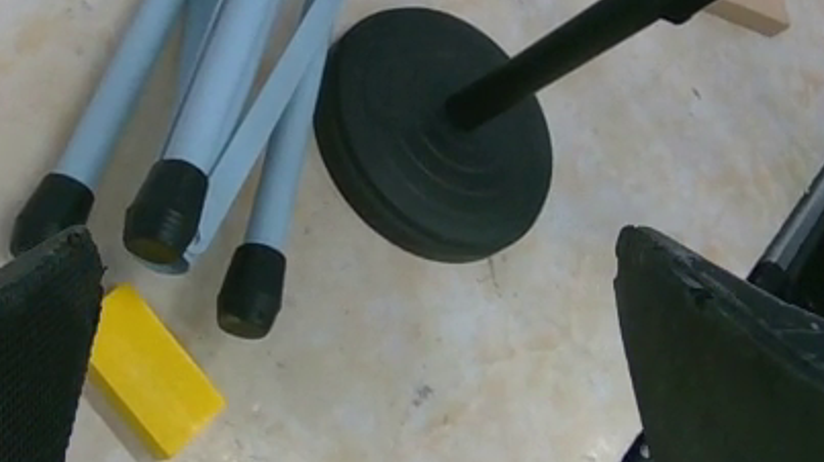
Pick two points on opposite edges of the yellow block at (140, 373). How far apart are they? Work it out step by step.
Real size ≈ 2.5 cm
Opposite edges: (110, 399), (177, 343)
Size in pixels = √((177 - 110)² + (399 - 343)²) = 87 px
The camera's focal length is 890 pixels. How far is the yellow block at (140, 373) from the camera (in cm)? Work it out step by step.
Depth = focal length · real size / size in pixels = 890 · 2.5 / 87 = 25.6 cm
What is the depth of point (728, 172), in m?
0.48
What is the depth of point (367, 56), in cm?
36.0
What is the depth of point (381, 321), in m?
0.33
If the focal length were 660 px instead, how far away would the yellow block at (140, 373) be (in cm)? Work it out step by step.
Depth = focal length · real size / size in pixels = 660 · 2.5 / 87 = 19.0 cm
